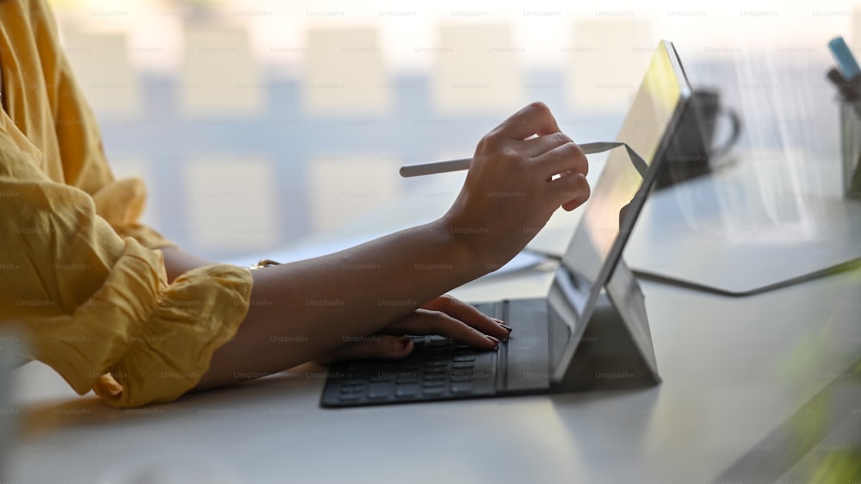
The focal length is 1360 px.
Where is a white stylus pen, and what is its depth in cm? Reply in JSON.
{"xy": [467, 160], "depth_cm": 96.3}
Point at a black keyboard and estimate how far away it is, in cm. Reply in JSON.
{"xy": [413, 375], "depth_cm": 89.8}
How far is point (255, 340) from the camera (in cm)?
89.4
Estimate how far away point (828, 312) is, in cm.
97.5
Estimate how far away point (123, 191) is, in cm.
111.3
